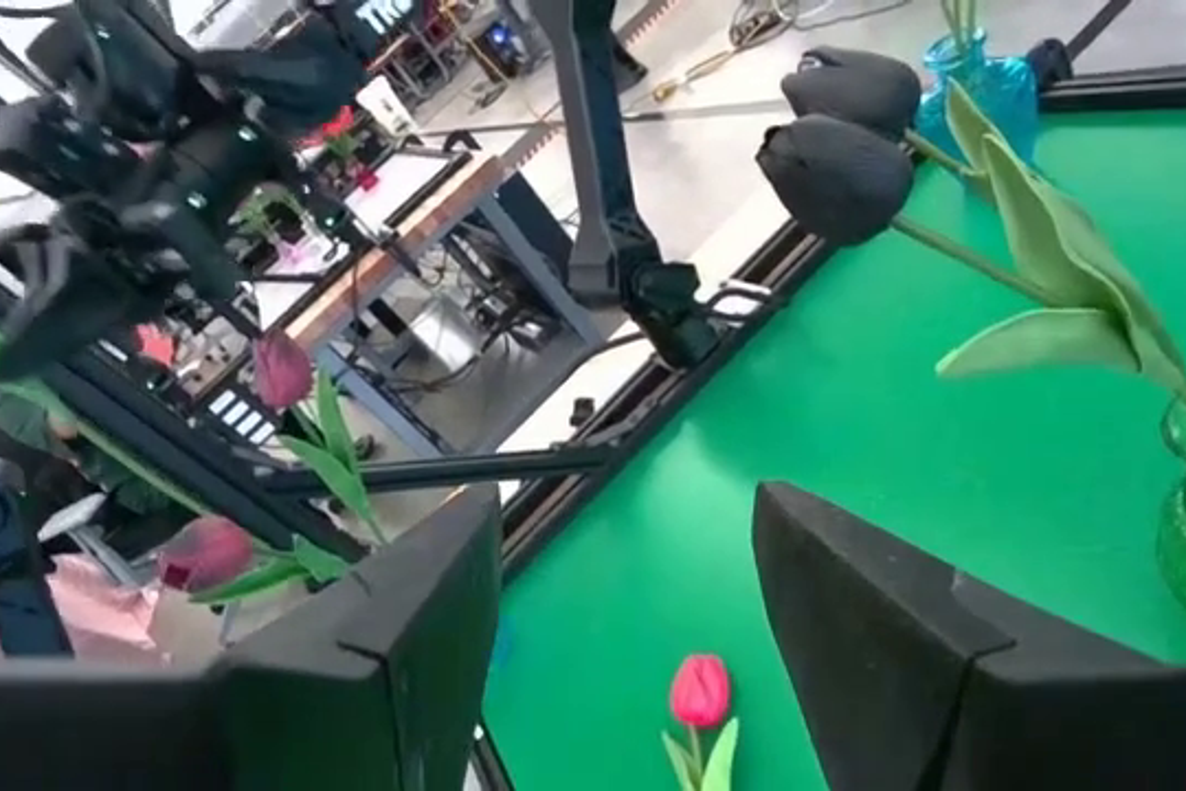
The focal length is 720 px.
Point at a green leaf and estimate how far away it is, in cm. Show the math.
Location: (1075, 337)
Edge pixels: (1037, 311), (1037, 364)
Size in pixels = 364 − 311 = 53 px
True size ≈ 1.5 cm
Depth = focal length × true size / size in pixels = 720 × 1.5 / 53 = 20.4 cm
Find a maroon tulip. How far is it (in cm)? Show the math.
Location: (284, 385)
Edge pixels: (283, 335), (283, 407)
Size in pixels = 407 − 335 = 72 px
True size ≈ 4.4 cm
Depth = focal length × true size / size in pixels = 720 × 4.4 / 72 = 44.0 cm
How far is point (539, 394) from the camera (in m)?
2.173
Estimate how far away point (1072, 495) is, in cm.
40.5
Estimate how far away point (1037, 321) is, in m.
0.206
